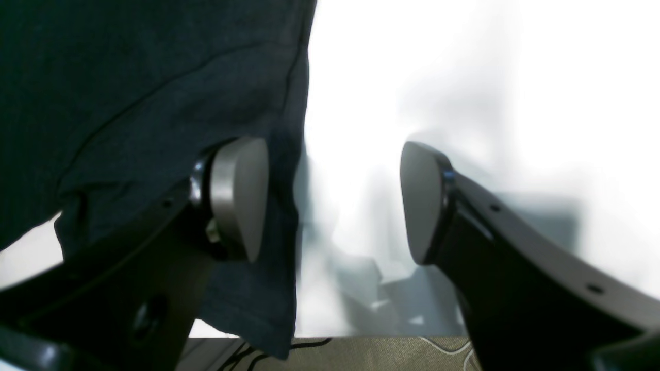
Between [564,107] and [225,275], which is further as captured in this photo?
[225,275]

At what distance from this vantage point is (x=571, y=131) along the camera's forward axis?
0.299ft

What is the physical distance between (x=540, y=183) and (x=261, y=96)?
116 mm

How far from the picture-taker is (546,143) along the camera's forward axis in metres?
0.094

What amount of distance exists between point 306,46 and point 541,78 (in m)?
0.084

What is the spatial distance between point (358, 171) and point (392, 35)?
52 millimetres

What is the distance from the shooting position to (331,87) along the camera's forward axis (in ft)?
0.376

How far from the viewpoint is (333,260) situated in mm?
132

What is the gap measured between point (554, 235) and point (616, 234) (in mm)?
18

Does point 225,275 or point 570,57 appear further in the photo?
point 225,275

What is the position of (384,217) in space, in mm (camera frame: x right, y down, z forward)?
(23, 13, 119)

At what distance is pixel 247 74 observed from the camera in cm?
12.8

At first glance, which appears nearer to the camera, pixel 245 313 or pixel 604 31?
pixel 604 31

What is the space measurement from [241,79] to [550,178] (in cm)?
13.0

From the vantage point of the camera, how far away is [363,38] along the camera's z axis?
0.106 meters

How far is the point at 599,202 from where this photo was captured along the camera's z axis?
93 mm

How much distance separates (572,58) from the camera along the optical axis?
0.285 ft

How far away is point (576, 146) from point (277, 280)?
13.5cm

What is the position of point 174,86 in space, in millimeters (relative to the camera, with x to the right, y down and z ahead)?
(-77, -49, 138)

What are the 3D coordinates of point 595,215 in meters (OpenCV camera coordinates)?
(0.089, 0.010, 0.094)

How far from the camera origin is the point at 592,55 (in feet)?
0.279
